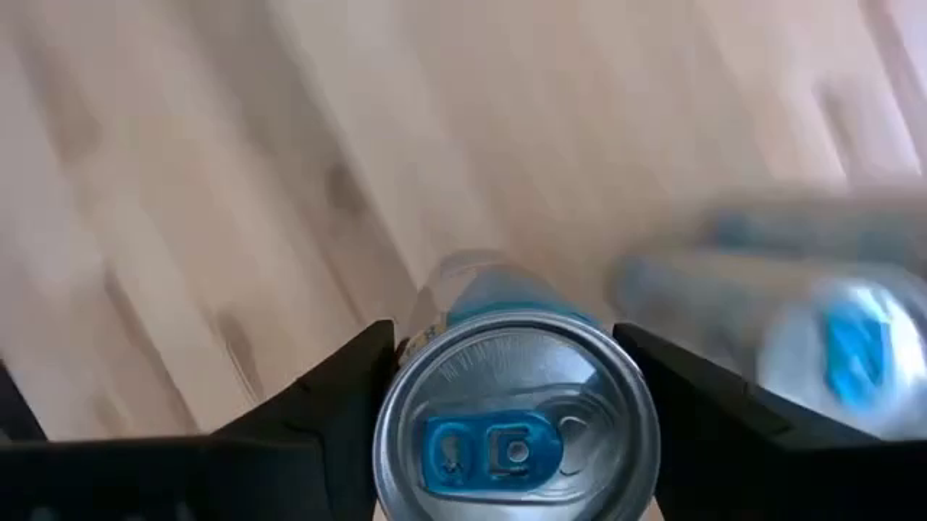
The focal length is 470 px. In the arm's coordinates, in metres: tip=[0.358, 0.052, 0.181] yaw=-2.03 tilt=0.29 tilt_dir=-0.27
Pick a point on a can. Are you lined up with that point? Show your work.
Can: at (516, 439)
Spot straight below the gripper: (517, 340)
Gap right in the picture ≈ -0.001 m
Gap up in the picture ≈ -0.008 m
Picture right, in the arm's axes = (cos(yaw), sin(yaw)) = (cos(-2.03), sin(-2.03)) = (-0.443, -0.896)
Picture up, in the arm's axes = (-sin(yaw), cos(yaw)) = (0.896, -0.443)
Move = gap right × picture right + gap up × picture up = -0.001 × (-0.443, -0.896) + (-0.008) × (0.896, -0.443) = (-0.007, 0.004) m
Target = tip + move = (0.358, 0.052) + (-0.007, 0.004) = (0.351, 0.056) m
Distance to move = √((-0.007)² + 0.004²) = 0.008 m
Lined up (within 0.02 m)? 0.008 < 0.02, so yes
